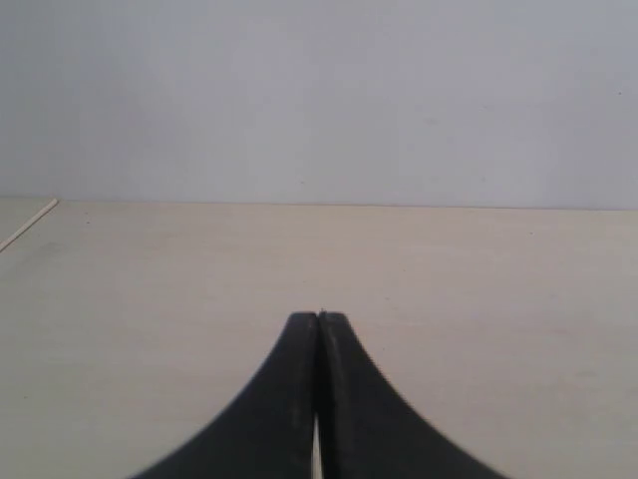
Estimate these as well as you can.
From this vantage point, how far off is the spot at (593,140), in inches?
Estimated at 25.6 in.
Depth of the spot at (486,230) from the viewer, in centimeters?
I'd say 64.3 cm.
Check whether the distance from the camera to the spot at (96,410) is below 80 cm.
yes
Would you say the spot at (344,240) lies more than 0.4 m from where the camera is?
yes
